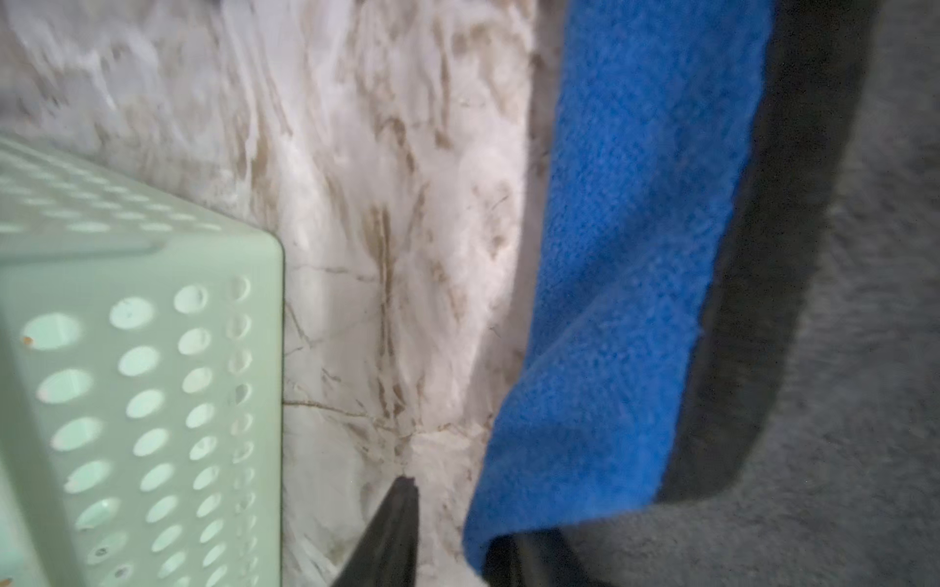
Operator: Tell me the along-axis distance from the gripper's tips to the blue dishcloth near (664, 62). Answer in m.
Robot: 0.020 meters.
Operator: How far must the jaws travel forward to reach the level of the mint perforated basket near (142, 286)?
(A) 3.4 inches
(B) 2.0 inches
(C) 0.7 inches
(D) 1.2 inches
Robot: (C)
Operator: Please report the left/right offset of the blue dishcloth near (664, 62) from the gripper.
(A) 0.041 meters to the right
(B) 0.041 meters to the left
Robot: (A)
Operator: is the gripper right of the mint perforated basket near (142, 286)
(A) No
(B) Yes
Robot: (B)
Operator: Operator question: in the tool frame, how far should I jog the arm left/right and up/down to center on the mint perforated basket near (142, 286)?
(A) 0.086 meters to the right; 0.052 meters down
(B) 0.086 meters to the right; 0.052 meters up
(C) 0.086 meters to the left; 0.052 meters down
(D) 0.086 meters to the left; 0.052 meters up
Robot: (D)
